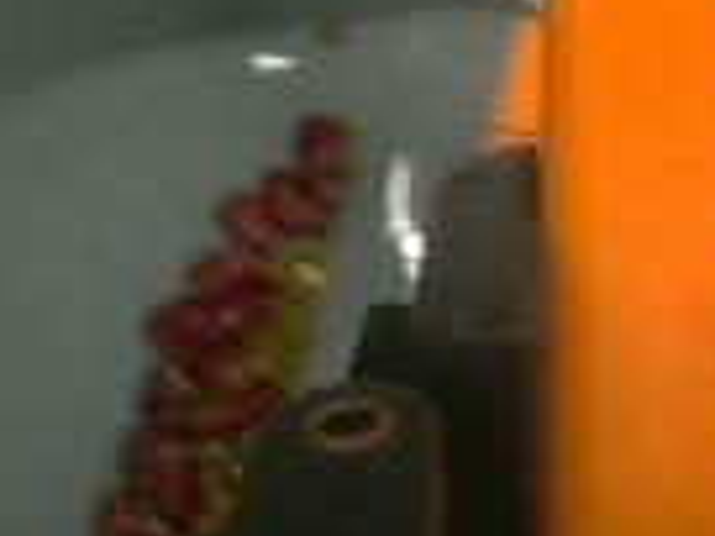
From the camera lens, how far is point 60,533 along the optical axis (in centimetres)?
20.6

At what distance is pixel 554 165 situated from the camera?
9.3 cm

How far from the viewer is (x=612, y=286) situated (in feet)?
0.285

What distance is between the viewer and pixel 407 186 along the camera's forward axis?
0.729ft

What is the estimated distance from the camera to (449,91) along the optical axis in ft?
0.751

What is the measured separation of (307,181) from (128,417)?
5.2cm

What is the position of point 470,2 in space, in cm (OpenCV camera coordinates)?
(2.3, -5.3, 22.6)

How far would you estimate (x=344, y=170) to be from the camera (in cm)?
22.4

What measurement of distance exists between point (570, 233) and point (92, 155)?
16.3 cm

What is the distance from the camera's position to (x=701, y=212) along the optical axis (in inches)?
3.46

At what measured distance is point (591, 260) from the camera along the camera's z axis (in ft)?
0.289

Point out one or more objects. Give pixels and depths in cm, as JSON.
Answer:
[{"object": "handle", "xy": [670, 281], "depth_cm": 8.6}]

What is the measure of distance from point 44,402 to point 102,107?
5.9 cm

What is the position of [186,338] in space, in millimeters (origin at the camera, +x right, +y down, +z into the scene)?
(-28, 12, 208)
